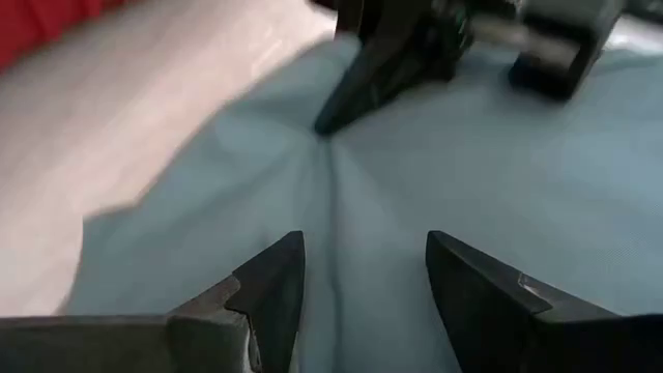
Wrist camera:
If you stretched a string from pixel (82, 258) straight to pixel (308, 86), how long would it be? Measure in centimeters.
Straight line: 12.9 centimeters.
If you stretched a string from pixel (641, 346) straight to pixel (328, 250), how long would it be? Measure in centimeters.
Straight line: 10.4 centimeters.
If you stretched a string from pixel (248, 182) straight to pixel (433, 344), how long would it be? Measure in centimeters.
Straight line: 9.9 centimeters.
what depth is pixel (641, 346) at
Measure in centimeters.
Somewhere near 3.9 centimeters.
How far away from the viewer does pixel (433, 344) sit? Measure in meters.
0.113 meters, roughly.
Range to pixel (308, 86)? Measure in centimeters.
Looks like 17.6 centimeters.
